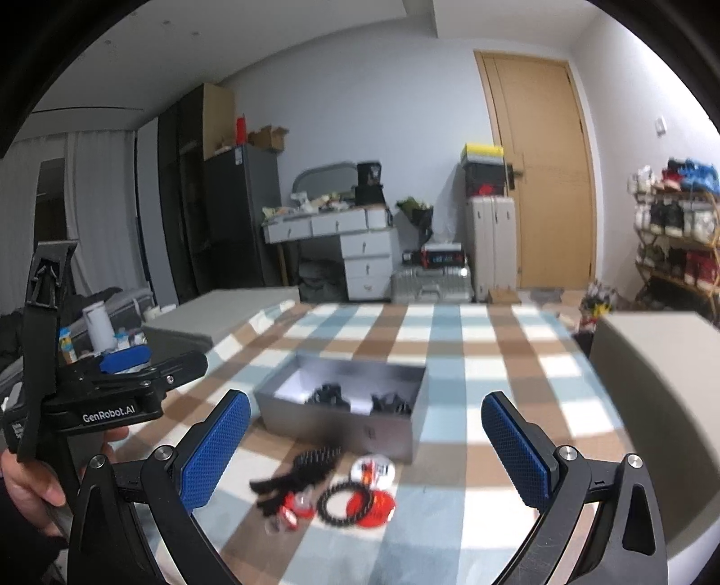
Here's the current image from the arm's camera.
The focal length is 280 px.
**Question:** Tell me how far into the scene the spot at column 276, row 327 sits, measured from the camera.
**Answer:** The camera sees the spot at column 276, row 327 at a depth of 65 cm.

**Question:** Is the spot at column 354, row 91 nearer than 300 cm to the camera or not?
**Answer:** Yep.

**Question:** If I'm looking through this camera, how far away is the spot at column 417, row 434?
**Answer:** The spot at column 417, row 434 sits 26 cm from the camera.

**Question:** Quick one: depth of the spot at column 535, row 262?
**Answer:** The distance between the lens and the spot at column 535, row 262 is 197 cm.

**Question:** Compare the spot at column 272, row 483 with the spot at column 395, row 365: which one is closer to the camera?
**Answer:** Between the spot at column 272, row 483 and the spot at column 395, row 365, the one closer to the camera is the spot at column 272, row 483.

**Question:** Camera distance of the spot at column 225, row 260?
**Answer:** Looking through the camera, the spot at column 225, row 260 is about 213 cm away.

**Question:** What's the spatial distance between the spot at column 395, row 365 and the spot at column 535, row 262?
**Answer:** The spot at column 535, row 262 lies at a distance from the spot at column 395, row 365 of about 219 cm.

